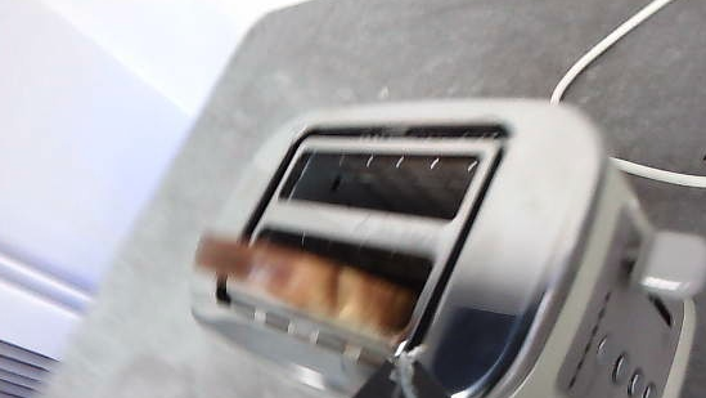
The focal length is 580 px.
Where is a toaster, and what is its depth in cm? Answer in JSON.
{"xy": [491, 206], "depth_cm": 24.7}
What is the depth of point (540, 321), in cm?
21.4
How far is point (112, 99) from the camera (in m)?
1.458
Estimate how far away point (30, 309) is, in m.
1.391
